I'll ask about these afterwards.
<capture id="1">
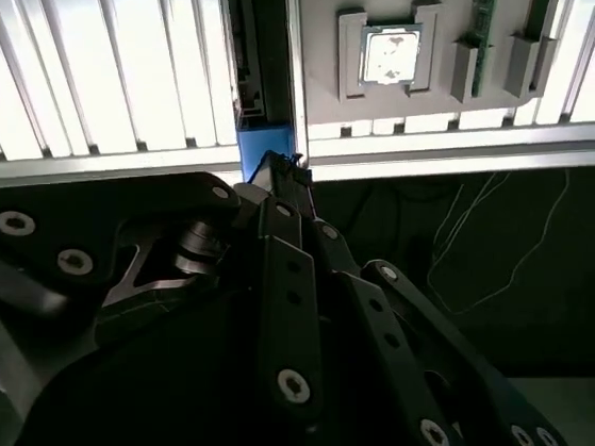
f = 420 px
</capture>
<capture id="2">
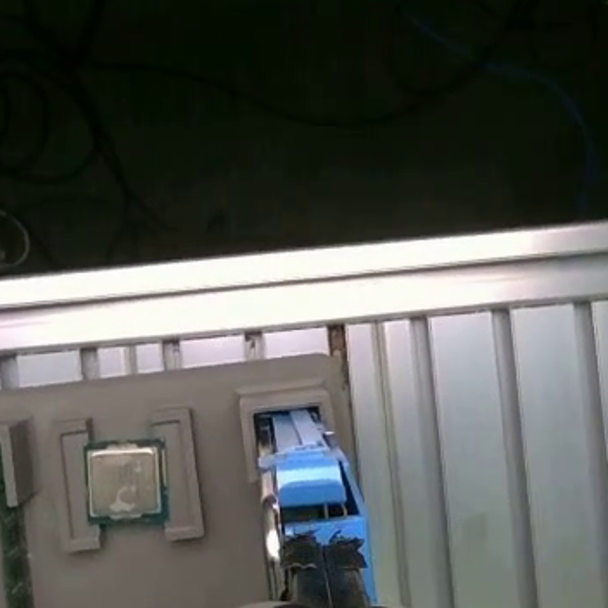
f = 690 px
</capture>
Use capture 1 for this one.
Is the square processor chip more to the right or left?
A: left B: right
B: right
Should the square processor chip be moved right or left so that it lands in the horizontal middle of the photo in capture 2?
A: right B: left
A: right
